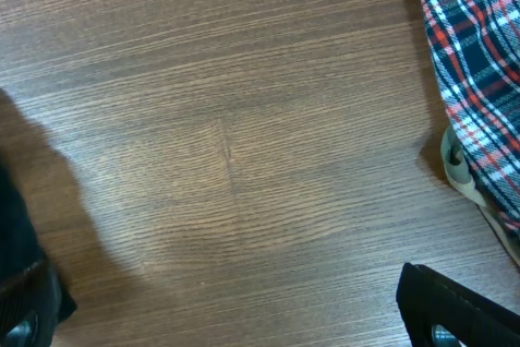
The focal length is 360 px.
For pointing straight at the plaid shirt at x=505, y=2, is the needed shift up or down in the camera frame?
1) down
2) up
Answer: 2)
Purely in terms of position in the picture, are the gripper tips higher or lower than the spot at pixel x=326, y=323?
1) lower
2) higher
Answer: 2)
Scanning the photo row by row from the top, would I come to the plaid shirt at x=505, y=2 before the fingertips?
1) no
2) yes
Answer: 2)
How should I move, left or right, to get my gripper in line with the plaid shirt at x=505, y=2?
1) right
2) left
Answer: 1)
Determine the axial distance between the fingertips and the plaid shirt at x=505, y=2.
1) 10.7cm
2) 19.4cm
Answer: 2)
